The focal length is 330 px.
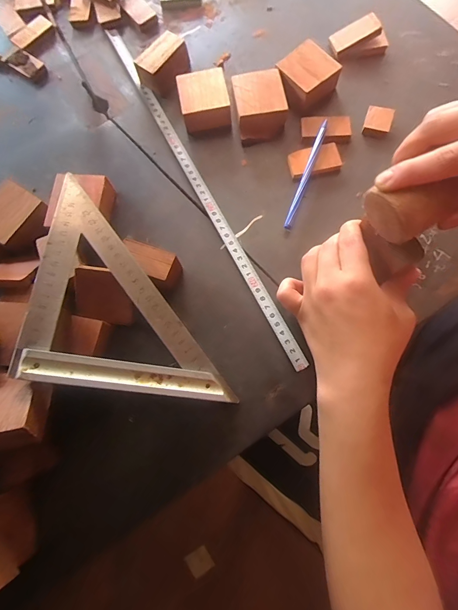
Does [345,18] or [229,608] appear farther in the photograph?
[229,608]

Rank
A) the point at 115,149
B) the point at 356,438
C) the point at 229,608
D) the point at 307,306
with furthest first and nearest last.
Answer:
the point at 229,608 → the point at 115,149 → the point at 307,306 → the point at 356,438

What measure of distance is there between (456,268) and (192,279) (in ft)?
0.886

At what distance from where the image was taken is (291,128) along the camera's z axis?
38.4 centimetres

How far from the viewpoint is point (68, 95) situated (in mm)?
414

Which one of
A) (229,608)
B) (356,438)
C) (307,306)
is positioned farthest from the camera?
(229,608)

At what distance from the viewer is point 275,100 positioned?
1.193 feet

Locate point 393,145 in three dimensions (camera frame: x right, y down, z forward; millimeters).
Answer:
(185, -180, 370)

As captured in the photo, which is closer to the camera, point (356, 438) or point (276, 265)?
point (356, 438)

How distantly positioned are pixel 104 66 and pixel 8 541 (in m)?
0.530

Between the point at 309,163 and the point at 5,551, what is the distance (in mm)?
457

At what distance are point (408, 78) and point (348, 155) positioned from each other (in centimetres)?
13.5

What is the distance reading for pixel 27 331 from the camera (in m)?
0.267

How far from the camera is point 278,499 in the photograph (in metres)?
0.417

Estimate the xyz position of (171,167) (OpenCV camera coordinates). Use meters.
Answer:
(-0.066, -0.159, 0.380)

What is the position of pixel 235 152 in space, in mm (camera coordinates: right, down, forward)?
(7, -177, 381)

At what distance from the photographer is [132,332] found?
32.8cm

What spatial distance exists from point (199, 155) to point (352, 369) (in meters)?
0.289

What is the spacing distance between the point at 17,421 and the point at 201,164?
12.18 inches

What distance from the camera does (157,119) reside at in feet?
1.300

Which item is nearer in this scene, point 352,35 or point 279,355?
point 279,355

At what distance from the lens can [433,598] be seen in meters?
0.265

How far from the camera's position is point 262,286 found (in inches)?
13.34
